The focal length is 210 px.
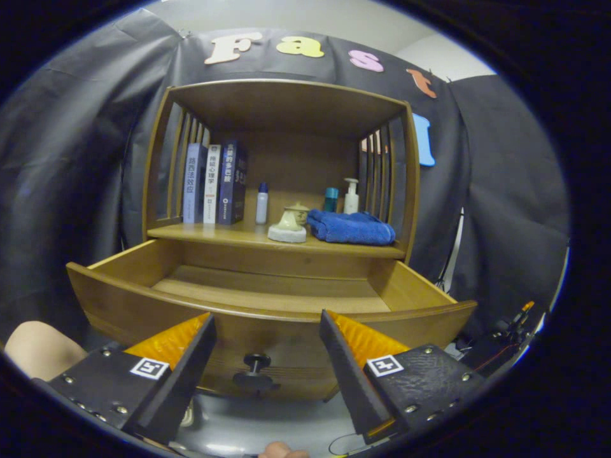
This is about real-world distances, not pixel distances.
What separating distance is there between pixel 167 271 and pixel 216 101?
1.748 feet

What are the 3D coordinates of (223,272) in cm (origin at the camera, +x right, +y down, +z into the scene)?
(-20.4, 12.5, 48.0)

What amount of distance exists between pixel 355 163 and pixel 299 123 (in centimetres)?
27.4

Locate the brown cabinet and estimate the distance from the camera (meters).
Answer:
(281, 101), 0.455 meters

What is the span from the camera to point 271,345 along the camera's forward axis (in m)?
0.14

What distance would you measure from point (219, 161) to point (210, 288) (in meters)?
0.40

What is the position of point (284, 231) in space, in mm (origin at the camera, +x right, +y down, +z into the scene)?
(-41, 5, 411)

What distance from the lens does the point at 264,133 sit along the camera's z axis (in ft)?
2.28

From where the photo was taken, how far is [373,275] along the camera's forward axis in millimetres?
506

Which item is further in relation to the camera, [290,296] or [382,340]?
[290,296]

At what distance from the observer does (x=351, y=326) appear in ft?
0.39

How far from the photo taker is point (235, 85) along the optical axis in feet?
1.17

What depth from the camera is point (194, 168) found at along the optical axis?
498 mm

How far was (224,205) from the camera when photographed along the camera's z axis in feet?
1.81

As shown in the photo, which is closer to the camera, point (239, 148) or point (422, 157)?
point (239, 148)

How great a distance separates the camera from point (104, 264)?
194 millimetres

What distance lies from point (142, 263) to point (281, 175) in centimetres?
56.5
